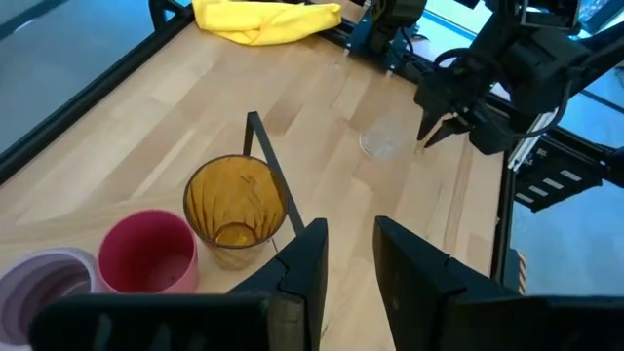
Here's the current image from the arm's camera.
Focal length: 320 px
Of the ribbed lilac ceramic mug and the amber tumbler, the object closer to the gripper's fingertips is the amber tumbler.
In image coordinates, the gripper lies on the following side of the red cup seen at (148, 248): right.
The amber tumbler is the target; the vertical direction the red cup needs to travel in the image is up.
